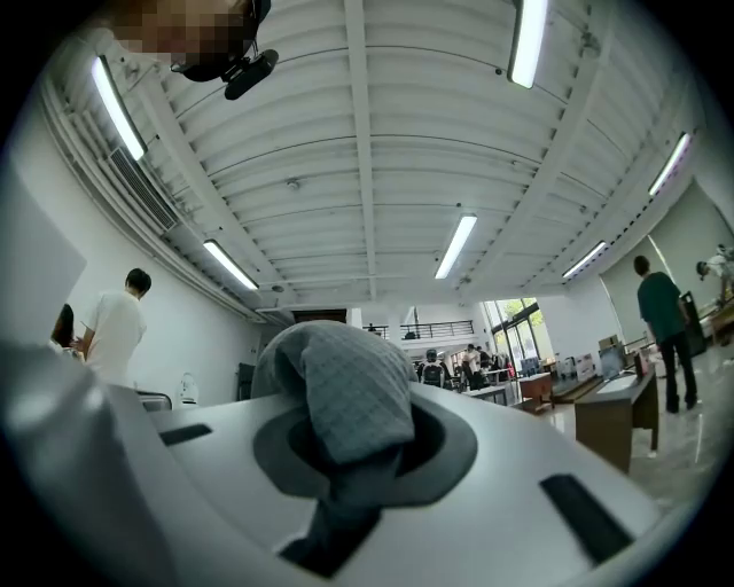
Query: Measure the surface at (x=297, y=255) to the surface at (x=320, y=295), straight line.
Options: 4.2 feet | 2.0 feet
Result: 4.2 feet
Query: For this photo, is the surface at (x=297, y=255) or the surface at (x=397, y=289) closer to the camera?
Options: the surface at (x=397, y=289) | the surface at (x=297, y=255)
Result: the surface at (x=297, y=255)
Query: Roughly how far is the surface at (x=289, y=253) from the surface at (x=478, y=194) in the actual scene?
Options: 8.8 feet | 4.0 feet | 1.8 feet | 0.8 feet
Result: 8.8 feet
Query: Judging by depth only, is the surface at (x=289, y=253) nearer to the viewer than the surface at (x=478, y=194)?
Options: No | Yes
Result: No
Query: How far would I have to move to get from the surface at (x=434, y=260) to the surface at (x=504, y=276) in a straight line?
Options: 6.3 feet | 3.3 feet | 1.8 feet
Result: 6.3 feet
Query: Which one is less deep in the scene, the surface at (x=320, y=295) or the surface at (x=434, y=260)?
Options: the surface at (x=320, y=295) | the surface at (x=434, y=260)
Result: the surface at (x=434, y=260)
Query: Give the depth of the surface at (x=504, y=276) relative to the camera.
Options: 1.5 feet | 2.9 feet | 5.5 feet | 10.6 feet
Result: 10.6 feet
